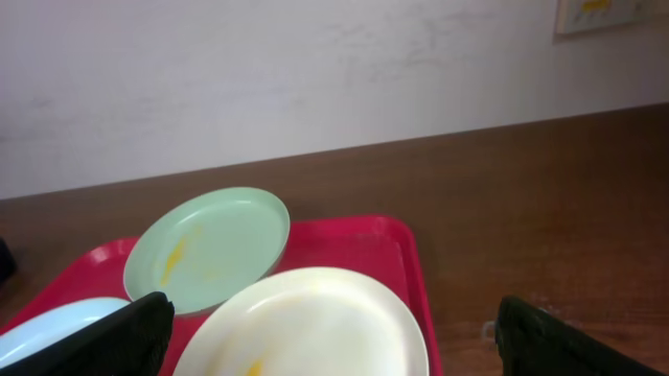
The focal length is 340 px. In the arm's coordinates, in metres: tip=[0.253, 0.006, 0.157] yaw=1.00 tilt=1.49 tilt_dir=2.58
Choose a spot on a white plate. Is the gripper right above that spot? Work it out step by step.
White plate: at (315, 324)
Where the gripper would land: below the picture
Offset right in the picture ≈ -0.043 m
Offset up in the picture ≈ 0.129 m
Picture right, in the arm's axes = (cos(yaw), sin(yaw)) = (cos(1.00), sin(1.00)) = (0.540, 0.841)
Picture up, in the arm's axes = (-sin(yaw), cos(yaw)) = (-0.841, 0.540)
Move = offset right * picture right + offset up * picture up = -0.043 * (0.540, 0.841) + 0.129 * (-0.841, 0.540) = (-0.132, 0.033) m
Goal = tip + move = (0.253, 0.006) + (-0.132, 0.033) = (0.121, 0.039) m
Distance to move = sqrt((-0.132)^2 + 0.033^2) = 0.136 m
Lined up (within 0.02 m)? 0.136 >= 0.02, so no
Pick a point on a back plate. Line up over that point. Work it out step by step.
Back plate: at (210, 245)
Where the gripper would land: below the picture
Offset right in the picture ≈ -0.174 m
Offset up in the picture ≈ 0.251 m
Picture right, in the arm's axes = (cos(yaw), sin(yaw)) = (cos(1.00), sin(1.00)) = (0.540, 0.841)
Picture up, in the arm's axes = (-sin(yaw), cos(yaw)) = (-0.841, 0.540)
Move = offset right * picture right + offset up * picture up = -0.174 * (0.540, 0.841) + 0.251 * (-0.841, 0.540) = (-0.305, -0.011) m
Goal = tip + move = (0.253, 0.006) + (-0.305, -0.011) = (-0.052, -0.005) m
Distance to move = sqrt((-0.305)^2 + (-0.011)^2) = 0.305 m
Lined up already (within 0.02 m)? 0.305 >= 0.02, so no
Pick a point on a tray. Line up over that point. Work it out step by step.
Tray: at (366, 245)
Where the gripper would land: below the picture
Offset right in the picture ≈ 0.009 m
Offset up in the picture ≈ 0.230 m
Picture right, in the arm's axes = (cos(yaw), sin(yaw)) = (cos(1.00), sin(1.00)) = (0.540, 0.841)
Picture up, in the arm's axes = (-sin(yaw), cos(yaw)) = (-0.841, 0.540)
Move = offset right * picture right + offset up * picture up = 0.009 * (0.540, 0.841) + 0.230 * (-0.841, 0.540) = (-0.189, 0.132) m
Goal = tip + move = (0.253, 0.006) + (-0.189, 0.132) = (0.064, 0.138) m
Distance to move = sqrt((-0.189)^2 + 0.132^2) = 0.231 m
Lined up already (within 0.02 m)? 0.231 >= 0.02, so no
